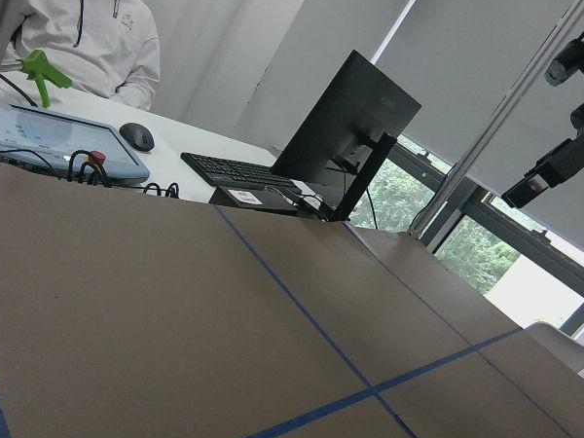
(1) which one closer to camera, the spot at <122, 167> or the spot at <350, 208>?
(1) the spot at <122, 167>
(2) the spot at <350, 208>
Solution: (1) the spot at <122, 167>
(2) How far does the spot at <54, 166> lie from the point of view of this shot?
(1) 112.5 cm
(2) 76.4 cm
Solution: (2) 76.4 cm
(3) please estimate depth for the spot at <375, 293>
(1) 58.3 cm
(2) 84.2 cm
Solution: (2) 84.2 cm
